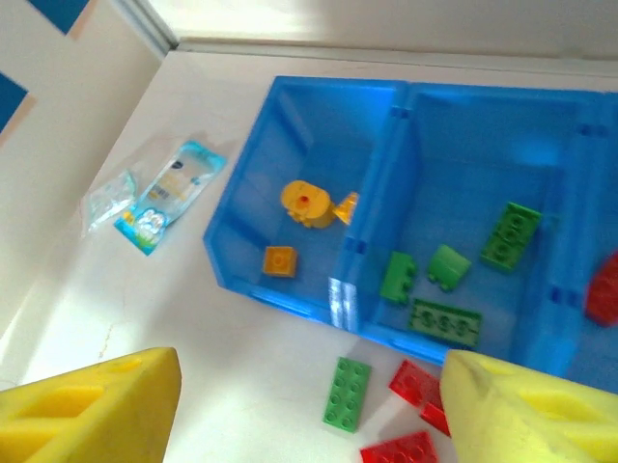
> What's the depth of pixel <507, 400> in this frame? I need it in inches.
Pixel <507, 400> is at a depth of 2.6 inches.
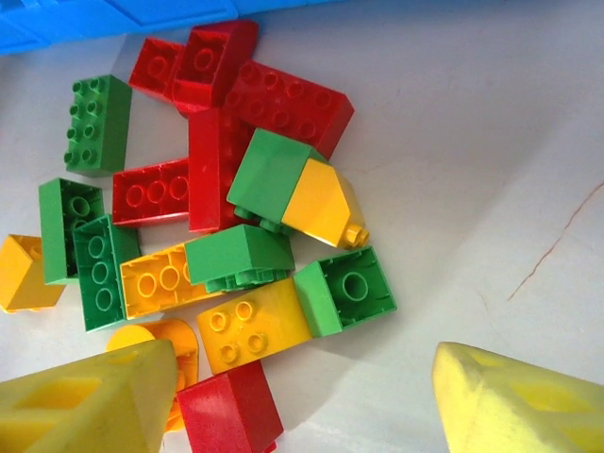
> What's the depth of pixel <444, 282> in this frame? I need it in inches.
Pixel <444, 282> is at a depth of 6.6 inches.
